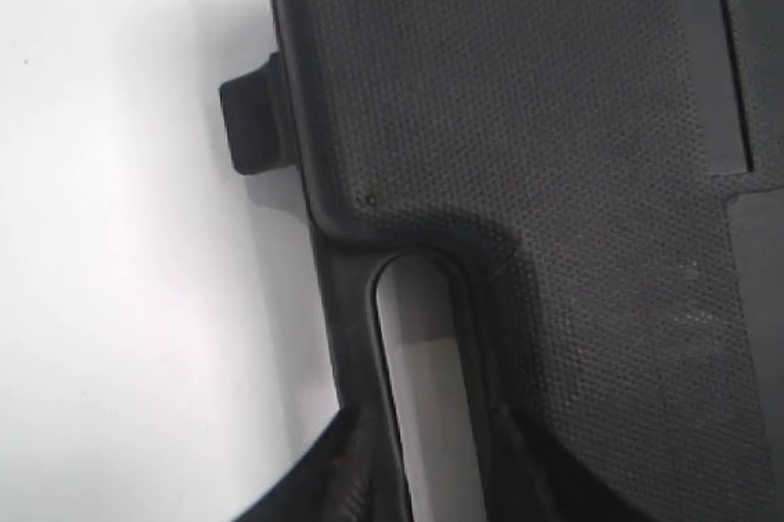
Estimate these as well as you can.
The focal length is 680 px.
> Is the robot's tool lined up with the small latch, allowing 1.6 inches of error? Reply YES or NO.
NO
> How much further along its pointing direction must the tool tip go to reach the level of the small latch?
approximately 4.0 inches
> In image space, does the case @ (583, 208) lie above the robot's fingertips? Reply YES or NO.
YES
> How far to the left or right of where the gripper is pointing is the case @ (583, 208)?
1.5 inches right
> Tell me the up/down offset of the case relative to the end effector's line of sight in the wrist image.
1.3 inches up
